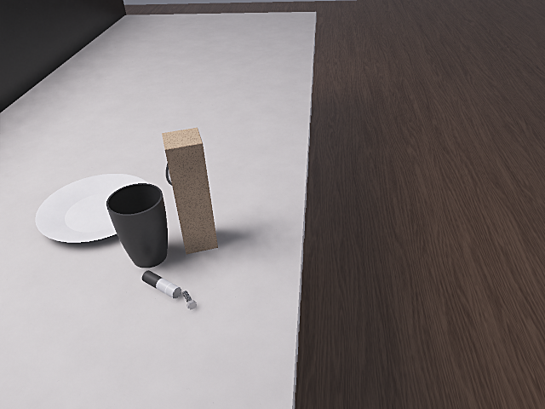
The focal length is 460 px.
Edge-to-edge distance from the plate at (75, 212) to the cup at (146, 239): 1.4 inches
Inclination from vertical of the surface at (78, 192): 70 degrees
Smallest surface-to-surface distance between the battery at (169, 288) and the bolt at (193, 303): 0.2 inches
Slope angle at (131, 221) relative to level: 89 degrees
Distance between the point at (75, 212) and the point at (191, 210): 11.0 inches
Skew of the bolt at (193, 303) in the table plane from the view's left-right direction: 60 degrees
